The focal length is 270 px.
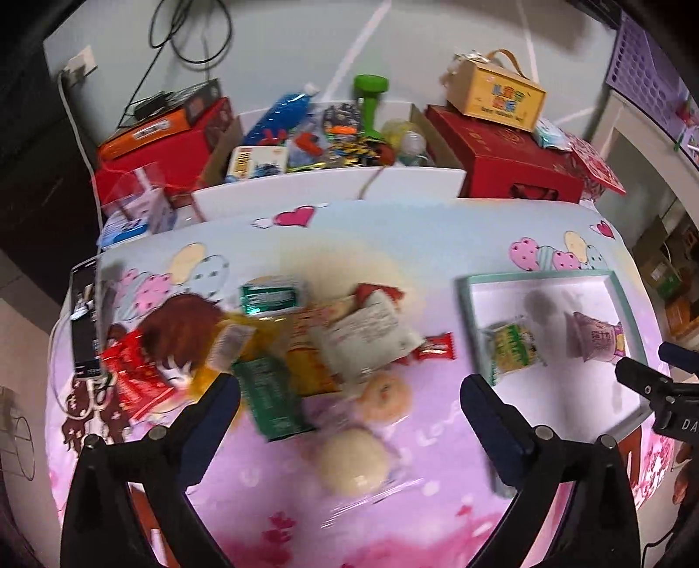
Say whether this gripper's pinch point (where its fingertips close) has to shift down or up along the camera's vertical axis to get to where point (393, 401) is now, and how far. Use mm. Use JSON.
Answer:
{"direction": "down", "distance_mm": 44}

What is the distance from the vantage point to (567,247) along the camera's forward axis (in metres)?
0.314

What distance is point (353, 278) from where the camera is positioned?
0.952 ft

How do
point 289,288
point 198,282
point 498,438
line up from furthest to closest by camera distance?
point 198,282
point 289,288
point 498,438

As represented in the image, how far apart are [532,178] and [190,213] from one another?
64.8 centimetres

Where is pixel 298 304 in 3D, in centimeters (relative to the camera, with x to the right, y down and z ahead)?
(-4.4, 0.4, 23.6)

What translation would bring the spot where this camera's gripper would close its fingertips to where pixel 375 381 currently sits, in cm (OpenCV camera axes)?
(2.2, 3.0, 7.5)

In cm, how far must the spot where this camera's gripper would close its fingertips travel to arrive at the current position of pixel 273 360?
8.8

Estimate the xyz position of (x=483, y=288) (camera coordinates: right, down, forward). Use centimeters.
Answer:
(15.2, -1.3, 27.6)

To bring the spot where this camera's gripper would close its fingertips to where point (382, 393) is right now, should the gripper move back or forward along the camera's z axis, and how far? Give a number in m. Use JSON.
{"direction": "forward", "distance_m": 0.072}

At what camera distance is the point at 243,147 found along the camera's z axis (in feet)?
1.297

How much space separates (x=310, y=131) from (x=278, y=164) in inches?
4.55

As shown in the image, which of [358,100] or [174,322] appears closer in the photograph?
[174,322]

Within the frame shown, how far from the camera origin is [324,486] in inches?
7.46

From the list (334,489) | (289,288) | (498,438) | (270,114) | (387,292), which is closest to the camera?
(498,438)

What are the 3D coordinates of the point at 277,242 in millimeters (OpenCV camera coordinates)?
(-86, -70, 315)

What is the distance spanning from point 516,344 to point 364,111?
20.55 inches

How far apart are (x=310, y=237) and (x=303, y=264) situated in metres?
0.042

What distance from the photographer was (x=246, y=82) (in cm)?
40.8

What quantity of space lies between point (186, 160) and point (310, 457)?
1.606ft

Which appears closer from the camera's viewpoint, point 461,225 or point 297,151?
point 461,225

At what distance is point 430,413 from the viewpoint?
221 mm

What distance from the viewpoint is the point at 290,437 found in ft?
0.691

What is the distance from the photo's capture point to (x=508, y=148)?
0.387 metres

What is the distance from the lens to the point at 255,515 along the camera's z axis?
17.2 centimetres

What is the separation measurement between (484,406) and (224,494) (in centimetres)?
23.5

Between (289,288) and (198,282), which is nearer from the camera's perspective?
(289,288)
